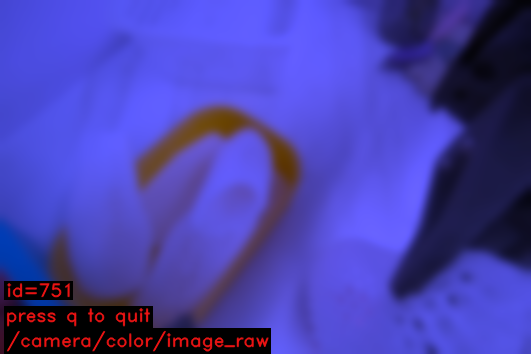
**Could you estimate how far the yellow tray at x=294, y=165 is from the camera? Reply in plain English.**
The estimated depth of the yellow tray at x=294, y=165 from the camera is 10.2 inches.

